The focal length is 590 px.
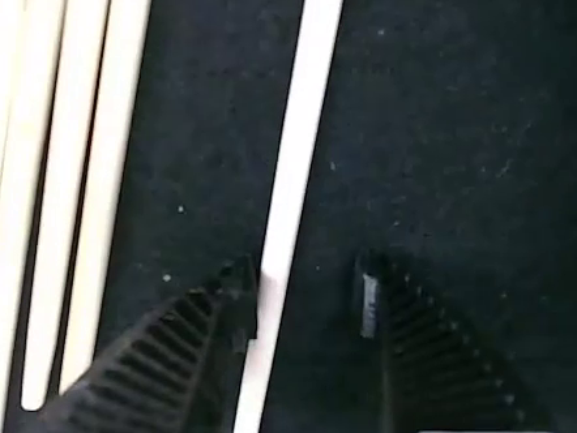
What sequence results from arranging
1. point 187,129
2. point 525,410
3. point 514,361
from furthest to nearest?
point 514,361, point 187,129, point 525,410

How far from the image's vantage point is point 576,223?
0.373ft

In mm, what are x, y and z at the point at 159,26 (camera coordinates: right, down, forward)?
(-22, -32, 99)

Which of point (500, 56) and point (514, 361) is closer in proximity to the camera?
point (500, 56)

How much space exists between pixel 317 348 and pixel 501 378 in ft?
0.166

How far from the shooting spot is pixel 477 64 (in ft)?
0.326

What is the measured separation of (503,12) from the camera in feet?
0.312

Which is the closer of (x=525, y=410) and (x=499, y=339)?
(x=525, y=410)

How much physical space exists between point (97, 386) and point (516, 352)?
0.288ft

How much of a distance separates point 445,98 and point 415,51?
0.010 meters

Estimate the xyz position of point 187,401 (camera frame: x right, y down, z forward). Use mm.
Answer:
(-16, 28, 93)

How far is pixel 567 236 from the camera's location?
11.5cm

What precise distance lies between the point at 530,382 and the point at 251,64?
94 mm

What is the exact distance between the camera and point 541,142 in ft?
0.348

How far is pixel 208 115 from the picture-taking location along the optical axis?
0.106 metres

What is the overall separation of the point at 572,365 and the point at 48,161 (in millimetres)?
117

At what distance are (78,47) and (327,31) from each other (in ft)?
0.134

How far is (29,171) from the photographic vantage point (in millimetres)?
109

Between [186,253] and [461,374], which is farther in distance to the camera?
[186,253]

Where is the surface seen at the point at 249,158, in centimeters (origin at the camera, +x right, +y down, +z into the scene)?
(-0.7, -1.1, 11.0)

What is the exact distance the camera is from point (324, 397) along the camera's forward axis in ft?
0.461

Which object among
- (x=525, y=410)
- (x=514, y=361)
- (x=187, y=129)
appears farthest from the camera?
(x=514, y=361)

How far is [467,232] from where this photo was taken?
11.6 centimetres
